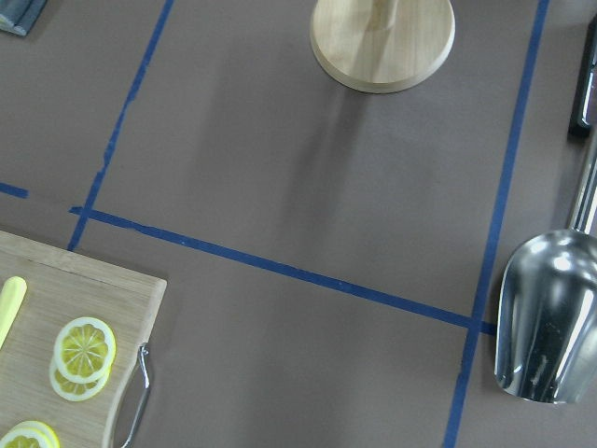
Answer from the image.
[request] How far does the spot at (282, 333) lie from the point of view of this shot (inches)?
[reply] 15.9
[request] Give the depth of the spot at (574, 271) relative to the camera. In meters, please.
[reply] 0.354
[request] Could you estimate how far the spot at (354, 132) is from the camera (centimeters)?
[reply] 44.0
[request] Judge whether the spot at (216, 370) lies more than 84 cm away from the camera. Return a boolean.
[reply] False
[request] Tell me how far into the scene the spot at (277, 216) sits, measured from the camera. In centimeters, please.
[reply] 42.9
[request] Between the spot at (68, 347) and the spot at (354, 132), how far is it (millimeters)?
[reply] 344
